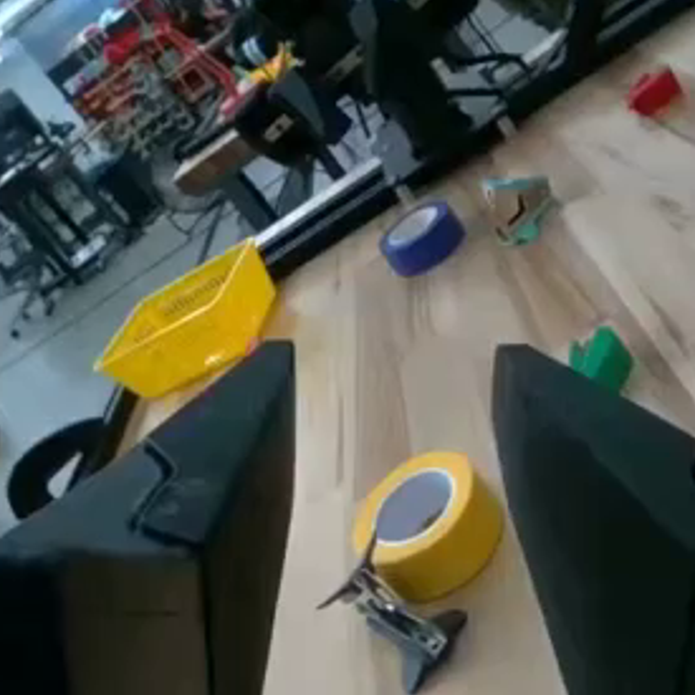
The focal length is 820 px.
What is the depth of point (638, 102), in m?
0.58
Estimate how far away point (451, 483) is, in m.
0.35
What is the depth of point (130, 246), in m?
4.46
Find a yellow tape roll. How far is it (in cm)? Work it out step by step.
Location: (430, 509)
Opposite edges: (382, 573), (477, 479)
Apparent size = √((477 − 382)² + (573 − 479)²) = 134 px
Physical size ≈ 5.5 cm
Distance = focal length × physical size / apparent size = 820 × 5.5 / 134 = 33.7 cm
